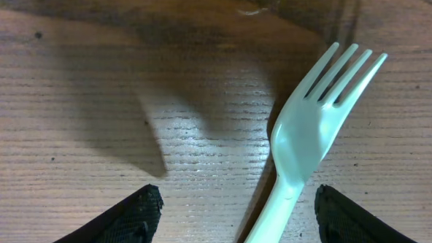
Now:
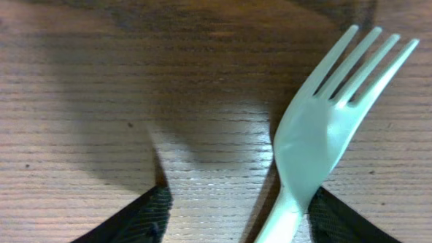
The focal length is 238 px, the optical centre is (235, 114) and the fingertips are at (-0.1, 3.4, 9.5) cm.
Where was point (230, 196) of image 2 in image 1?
[232, 186]
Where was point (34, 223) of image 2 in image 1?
[54, 212]
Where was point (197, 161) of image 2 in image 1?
[203, 155]
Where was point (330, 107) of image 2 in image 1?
[319, 108]
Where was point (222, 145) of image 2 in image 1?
[225, 140]
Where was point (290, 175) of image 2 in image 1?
[285, 167]
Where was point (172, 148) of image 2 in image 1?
[181, 143]
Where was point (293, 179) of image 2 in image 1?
[288, 170]
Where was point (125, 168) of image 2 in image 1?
[140, 161]
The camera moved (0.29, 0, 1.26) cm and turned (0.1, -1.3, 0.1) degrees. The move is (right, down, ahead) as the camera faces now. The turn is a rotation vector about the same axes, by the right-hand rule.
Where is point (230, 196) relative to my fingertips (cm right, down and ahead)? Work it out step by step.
Match in image 1: (232, 186)
Lens distortion: small
Without the rotation = (232, 186) rotated by (-0.1, 1.3, -0.1) degrees = (238, 186)
Parallax in y = 186 - 196 = -10 px
Pixels from centre = 186 - 114 = 72 px
Depth = (focal length × move down - pixels from centre × move ahead) / parallax = (238 × 0 - 72 × 1.26) / (-10) = (0 - 90.72) / (-10) = -90.72 / (-10) = 9.1 cm
Right of the camera = (x - centre x) × depth / focal length = (230 - 235) × 9.1 / 238 = -0.2 cm
Down from the camera = (y - centre y) × depth / focal length = (196 - 114) × 9.1 / 238 = 3.1 cm
Offset = (right, down, depth) - fingertips = (-0.2, 3.1, 9.1) - (-0.1, 3.4, 9.5) = (-0.1, -0.3, -0.4) cm
Is that point where the fingertips would close? yes
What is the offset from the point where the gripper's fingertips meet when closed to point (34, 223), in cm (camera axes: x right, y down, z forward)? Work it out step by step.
Match in image 1: (54, 212)
Lens distortion: small
Without the rotation = (54, 212) rotated by (-0.1, 1.3, -0.1) degrees = (62, 211)
Parallax in x = 62 - 34 = 28 px
Pixels from centre = 62 - 235 = -173 px
Depth = (focal length × move right - pixels from centre × move ahead) / parallax = (238 × 0.29 - (-173) × 1.26) / 28 = (69.02 - (-217.98)) / 28 = 287 / 28 = 10.2 cm
Right of the camera = (x - centre x) × depth / focal length = (34 - 235) × 10.2 / 238 = -8.6 cm
Down from the camera = (y - centre y) × depth / focal length = (223 - 114) × 10.2 / 238 = 4.7 cm
Offset = (right, down, depth) - fingertips = (-8.6, 4.7, 10.2) - (-0.1, 3.4, 9.5) = (-8.5, 1.3, 0.7) cm
Is that point where the fingertips would close? no
